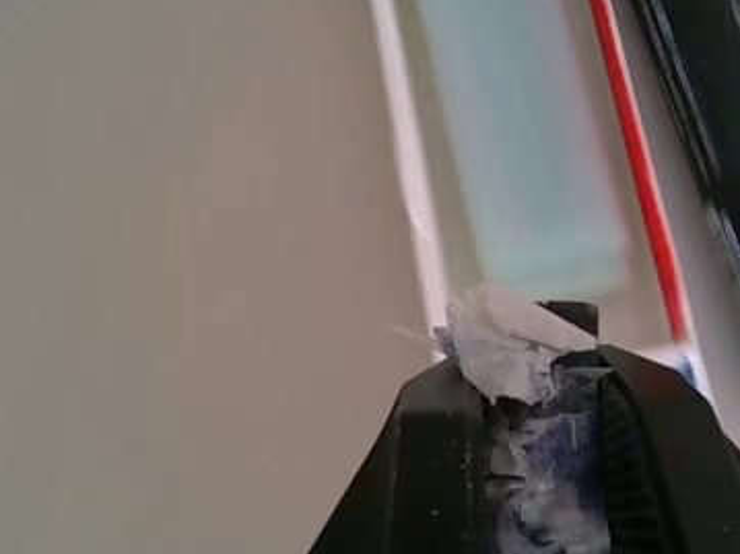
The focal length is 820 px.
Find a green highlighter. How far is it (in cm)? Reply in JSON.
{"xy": [491, 44], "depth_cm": 15.1}
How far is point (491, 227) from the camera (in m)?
0.145
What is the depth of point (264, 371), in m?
0.142
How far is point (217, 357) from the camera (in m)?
0.142
